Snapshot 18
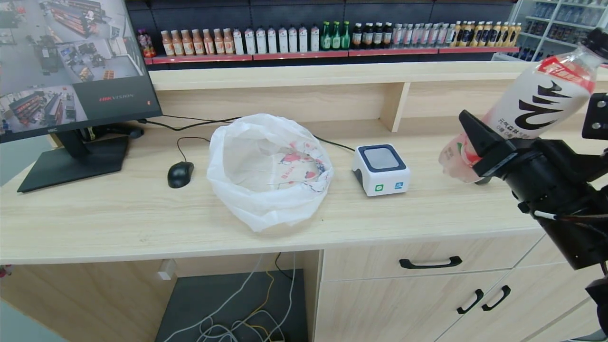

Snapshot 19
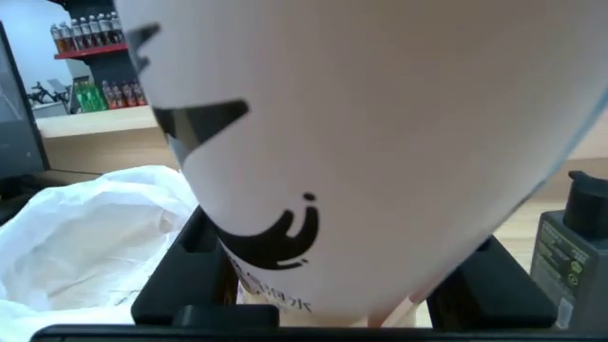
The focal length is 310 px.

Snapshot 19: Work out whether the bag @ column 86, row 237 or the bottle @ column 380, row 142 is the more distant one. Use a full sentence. When the bag @ column 86, row 237 and the bottle @ column 380, row 142 are compared by camera distance, the farther is the bag.
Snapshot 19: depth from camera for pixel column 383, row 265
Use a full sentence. The depth of pixel column 383, row 265 is 6.2 centimetres.
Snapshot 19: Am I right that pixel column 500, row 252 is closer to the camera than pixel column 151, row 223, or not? Yes.
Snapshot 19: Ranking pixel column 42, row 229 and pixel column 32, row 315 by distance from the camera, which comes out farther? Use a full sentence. In terms of distance to the camera, between pixel column 42, row 229 and pixel column 32, row 315 the larger belongs to pixel column 42, row 229.
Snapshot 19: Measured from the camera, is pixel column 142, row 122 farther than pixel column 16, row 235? Yes.
